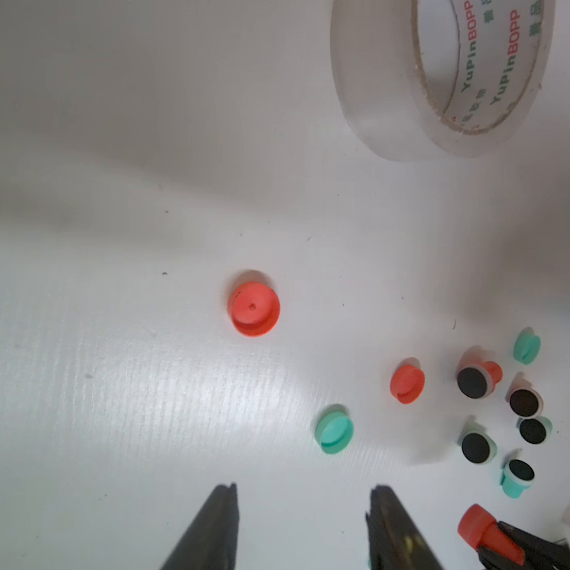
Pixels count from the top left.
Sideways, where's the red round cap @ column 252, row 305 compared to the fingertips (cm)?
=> 2.7 centimetres left.
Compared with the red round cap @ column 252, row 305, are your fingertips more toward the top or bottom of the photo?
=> Bottom.
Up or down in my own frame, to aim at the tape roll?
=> Up.
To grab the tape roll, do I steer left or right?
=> Right.
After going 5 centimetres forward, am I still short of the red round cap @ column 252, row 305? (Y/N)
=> Y.
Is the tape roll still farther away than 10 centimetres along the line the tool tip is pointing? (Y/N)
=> Y.
